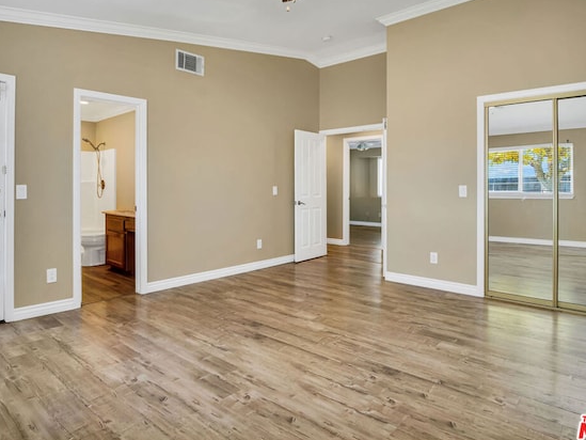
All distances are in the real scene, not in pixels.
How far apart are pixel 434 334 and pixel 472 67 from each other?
9.71ft

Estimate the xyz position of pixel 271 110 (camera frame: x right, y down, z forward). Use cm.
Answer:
(-33, -167, 587)

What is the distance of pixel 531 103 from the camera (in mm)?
3993

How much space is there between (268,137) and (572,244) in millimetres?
4026

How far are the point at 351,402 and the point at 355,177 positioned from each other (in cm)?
1099

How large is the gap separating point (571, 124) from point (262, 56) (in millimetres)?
3963

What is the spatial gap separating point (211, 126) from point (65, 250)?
2310 mm

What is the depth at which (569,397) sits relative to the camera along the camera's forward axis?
2.22 metres

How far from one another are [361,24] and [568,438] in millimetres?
4730

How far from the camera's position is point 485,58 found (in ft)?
13.7

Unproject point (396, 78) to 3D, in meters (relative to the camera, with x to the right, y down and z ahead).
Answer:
(1.31, -1.79, 4.88)

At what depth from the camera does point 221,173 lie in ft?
17.0

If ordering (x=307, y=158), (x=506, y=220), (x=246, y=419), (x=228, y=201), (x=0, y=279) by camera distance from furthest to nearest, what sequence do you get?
1. (x=307, y=158)
2. (x=228, y=201)
3. (x=506, y=220)
4. (x=0, y=279)
5. (x=246, y=419)

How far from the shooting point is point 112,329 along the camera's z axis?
3301mm

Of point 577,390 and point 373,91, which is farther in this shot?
point 373,91

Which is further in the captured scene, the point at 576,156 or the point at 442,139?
the point at 442,139

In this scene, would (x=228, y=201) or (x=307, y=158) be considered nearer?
(x=228, y=201)

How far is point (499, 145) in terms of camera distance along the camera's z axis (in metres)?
4.21

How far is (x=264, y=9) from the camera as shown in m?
4.25

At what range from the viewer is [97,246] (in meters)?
6.05

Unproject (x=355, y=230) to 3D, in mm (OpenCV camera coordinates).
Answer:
(1830, 296, 11208)

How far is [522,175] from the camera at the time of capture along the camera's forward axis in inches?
161

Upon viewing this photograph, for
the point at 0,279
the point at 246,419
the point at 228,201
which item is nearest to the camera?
the point at 246,419
